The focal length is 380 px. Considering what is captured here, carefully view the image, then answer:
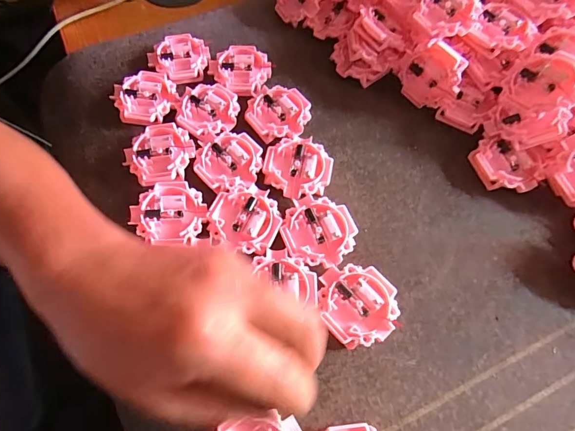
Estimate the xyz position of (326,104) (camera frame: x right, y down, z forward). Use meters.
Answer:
(0.035, -0.103, 0.357)

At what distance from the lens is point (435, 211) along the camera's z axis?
31.2cm

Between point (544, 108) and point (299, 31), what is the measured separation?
22.4 cm

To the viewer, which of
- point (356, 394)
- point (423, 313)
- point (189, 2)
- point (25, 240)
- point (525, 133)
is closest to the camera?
point (25, 240)

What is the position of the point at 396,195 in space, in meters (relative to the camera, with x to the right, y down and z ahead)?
(0.086, -0.016, 0.314)

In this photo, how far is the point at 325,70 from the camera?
14.52 inches

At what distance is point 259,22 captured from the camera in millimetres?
393

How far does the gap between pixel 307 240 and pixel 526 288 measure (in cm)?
16.1

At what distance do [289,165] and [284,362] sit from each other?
179mm

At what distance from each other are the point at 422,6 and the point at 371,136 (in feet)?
0.370

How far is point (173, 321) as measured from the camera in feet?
0.479

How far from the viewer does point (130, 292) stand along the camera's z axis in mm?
162

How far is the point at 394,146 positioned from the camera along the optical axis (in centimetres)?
33.7

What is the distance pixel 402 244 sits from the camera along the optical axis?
29.6 cm

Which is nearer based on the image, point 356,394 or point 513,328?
point 356,394

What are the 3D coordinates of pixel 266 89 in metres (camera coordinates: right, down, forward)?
(-0.019, -0.110, 0.334)

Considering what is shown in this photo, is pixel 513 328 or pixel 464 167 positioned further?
pixel 464 167

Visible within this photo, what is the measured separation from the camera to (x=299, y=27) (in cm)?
38.7

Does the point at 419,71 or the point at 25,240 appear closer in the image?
the point at 25,240

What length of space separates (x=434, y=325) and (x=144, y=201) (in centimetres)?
22.4

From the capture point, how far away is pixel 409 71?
1.133 ft

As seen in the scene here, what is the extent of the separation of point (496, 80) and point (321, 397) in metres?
0.291

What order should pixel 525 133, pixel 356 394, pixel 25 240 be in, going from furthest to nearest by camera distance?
pixel 525 133 > pixel 356 394 > pixel 25 240
